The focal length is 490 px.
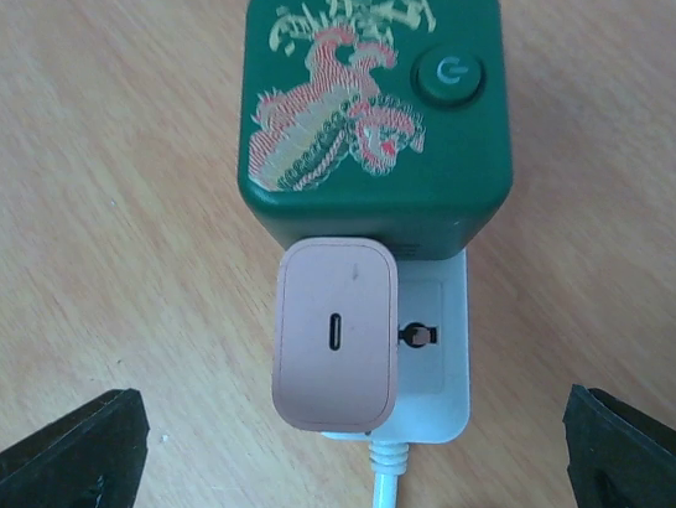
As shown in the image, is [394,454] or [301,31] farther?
[394,454]

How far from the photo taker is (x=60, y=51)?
22.4 cm

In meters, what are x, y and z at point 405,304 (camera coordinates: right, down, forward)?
(0.021, 0.015, 0.150)

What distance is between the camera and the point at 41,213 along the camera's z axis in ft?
0.683

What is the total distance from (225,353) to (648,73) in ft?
0.637

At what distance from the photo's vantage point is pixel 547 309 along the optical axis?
171 millimetres

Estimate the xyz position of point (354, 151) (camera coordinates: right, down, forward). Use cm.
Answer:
(0.3, -2.0, 9.5)

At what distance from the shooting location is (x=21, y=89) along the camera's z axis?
22.3 centimetres

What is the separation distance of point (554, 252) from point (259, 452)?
0.128 meters

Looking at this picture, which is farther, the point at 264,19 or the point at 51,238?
the point at 51,238

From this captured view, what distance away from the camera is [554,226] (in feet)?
0.578

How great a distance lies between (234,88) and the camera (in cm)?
20.7

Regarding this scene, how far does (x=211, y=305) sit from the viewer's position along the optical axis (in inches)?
7.45

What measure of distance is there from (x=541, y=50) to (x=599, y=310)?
10.4 cm

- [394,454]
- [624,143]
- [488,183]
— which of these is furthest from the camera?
[624,143]

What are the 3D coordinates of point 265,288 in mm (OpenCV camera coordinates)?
(-28, 13, 187)

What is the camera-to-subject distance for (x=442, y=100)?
95mm

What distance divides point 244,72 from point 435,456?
5.37 inches

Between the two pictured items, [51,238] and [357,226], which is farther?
[51,238]

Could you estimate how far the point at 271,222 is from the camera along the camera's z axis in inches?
4.00

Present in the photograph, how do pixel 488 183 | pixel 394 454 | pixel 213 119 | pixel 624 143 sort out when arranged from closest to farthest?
pixel 488 183 → pixel 394 454 → pixel 624 143 → pixel 213 119

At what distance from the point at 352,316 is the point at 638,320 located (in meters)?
0.117

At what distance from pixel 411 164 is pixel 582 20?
0.488ft
